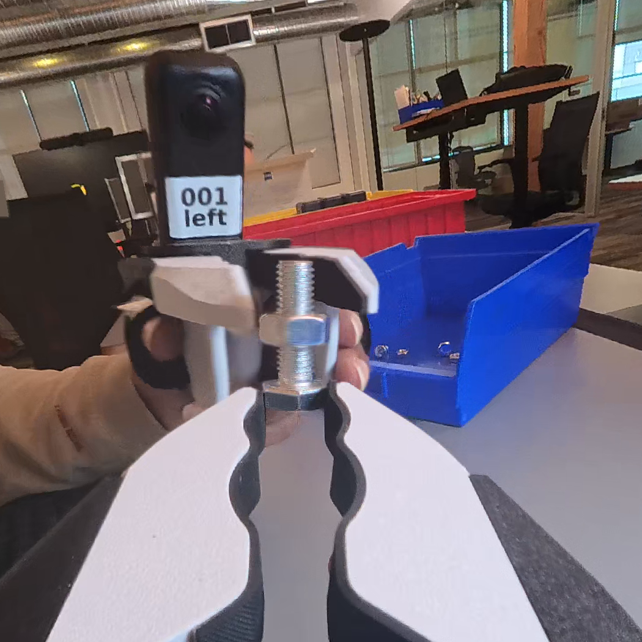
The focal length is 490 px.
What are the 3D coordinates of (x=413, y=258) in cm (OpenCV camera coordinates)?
(11.5, -6.7, 66.7)

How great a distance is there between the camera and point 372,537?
76 mm

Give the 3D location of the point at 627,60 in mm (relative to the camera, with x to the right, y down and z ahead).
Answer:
(2939, -2382, 5588)

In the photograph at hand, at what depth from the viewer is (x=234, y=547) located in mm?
73

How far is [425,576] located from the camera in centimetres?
6.9

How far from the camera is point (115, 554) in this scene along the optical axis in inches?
2.77

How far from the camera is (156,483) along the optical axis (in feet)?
0.285

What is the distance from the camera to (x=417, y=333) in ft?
2.042

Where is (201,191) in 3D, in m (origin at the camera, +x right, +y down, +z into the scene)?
(-0.062, -0.061, 0.268)

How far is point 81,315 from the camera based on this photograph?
4.002ft

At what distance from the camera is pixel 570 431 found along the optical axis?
1.165 feet

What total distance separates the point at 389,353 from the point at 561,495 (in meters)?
0.295

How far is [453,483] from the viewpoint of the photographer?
0.294ft
